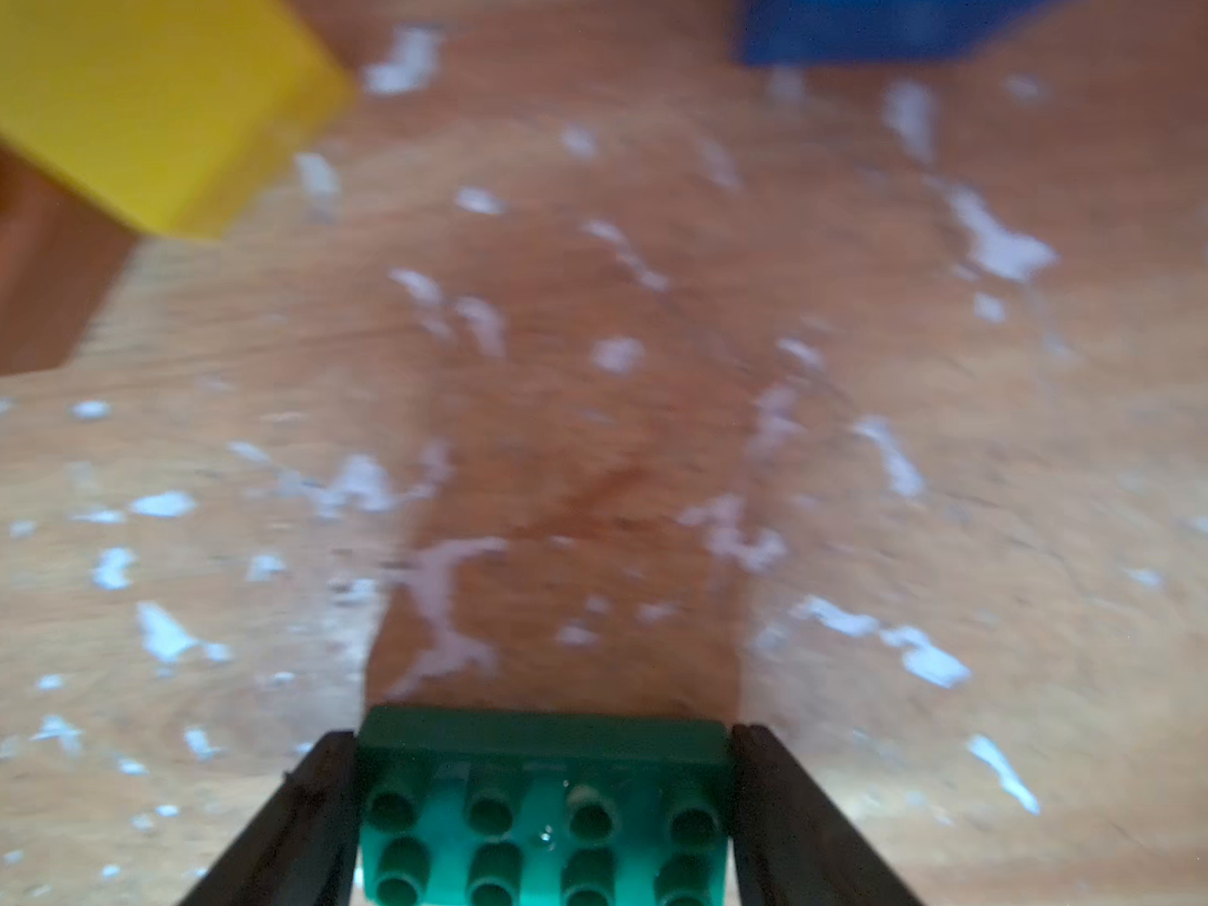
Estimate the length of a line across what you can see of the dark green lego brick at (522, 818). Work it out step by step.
Actual span ≈ 6.0 cm
Endpoints: (361, 810), (730, 829)
Span in pixels = √((730 - 361)² + (829 - 810)²) = 369 px
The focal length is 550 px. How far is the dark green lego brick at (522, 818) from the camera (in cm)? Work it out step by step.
Depth = focal length × actual span / span in pixels = 550 × 6.0 / 369 = 8.9 cm
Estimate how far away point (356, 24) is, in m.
0.08
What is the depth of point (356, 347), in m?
0.09
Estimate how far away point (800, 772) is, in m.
0.08
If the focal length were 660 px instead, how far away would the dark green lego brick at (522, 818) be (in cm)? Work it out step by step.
Depth = focal length × actual span / span in pixels = 660 × 6.0 / 369 = 10.7 cm
